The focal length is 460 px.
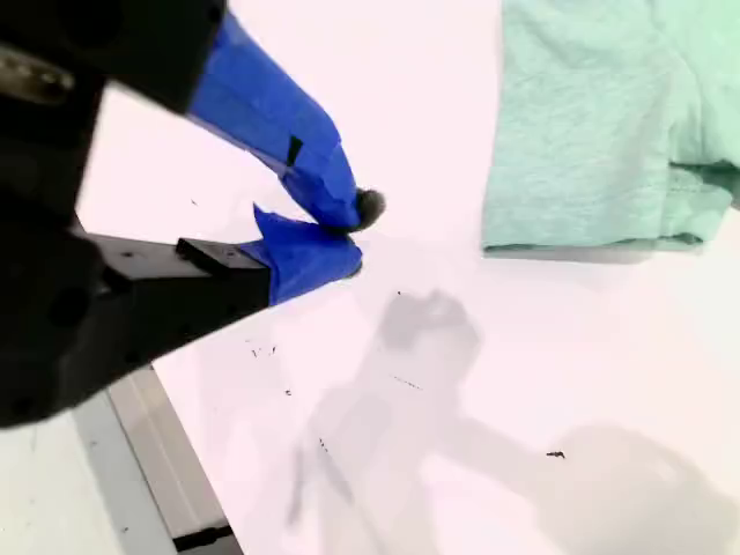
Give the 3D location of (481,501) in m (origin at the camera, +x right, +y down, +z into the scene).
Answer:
(0.033, 0.067, 0.139)

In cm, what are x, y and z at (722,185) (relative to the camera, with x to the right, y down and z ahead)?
(8.7, -2.4, 11.3)

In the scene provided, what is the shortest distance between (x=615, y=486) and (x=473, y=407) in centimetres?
4.3

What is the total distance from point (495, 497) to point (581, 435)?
3.3cm

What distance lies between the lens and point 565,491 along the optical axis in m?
0.12

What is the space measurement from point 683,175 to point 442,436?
102 mm

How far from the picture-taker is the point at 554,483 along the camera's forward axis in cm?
12.7

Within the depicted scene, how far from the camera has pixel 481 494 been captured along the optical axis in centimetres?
13.9

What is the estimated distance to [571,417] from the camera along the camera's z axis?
0.413 feet

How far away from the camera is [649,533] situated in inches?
4.46

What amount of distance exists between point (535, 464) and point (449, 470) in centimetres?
2.8

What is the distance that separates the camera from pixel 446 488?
0.477 feet

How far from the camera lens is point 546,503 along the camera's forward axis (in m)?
0.13

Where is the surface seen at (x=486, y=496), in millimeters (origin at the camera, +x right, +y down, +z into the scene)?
(34, 65, 138)

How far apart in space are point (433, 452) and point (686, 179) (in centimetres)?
10.8

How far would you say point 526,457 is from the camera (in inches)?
5.19

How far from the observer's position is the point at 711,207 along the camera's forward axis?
0.11 meters
